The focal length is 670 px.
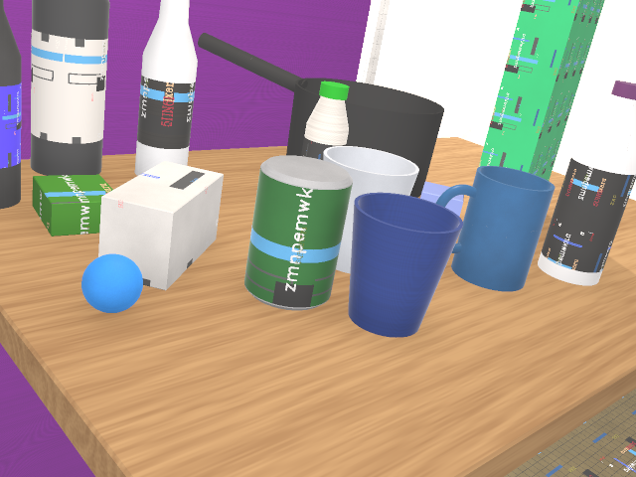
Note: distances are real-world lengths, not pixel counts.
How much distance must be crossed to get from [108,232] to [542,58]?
0.46 m

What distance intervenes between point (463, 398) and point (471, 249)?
21.4 cm

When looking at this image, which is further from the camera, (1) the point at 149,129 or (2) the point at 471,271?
(1) the point at 149,129

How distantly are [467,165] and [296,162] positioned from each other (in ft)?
2.07

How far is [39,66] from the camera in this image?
688 millimetres

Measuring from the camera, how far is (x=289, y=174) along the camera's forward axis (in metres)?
0.50

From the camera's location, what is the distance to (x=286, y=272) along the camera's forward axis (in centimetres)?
52.0

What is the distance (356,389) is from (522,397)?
0.404 feet

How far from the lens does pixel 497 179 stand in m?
0.68

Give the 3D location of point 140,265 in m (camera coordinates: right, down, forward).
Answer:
(-0.140, 0.022, 0.528)

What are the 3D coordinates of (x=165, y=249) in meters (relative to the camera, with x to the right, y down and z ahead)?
(-0.119, 0.009, 0.519)

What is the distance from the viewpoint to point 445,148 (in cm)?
119.8

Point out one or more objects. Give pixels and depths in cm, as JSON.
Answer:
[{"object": "bottle", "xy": [593, 193], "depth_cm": 66.0}, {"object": "box", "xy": [70, 203], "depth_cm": 58.5}, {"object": "cup", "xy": [397, 260], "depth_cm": 49.0}]

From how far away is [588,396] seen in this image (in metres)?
0.49

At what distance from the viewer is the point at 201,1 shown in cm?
117.9

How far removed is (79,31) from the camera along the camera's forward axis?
0.68 meters

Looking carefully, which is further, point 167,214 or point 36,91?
point 36,91

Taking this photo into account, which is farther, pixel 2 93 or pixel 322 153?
pixel 322 153
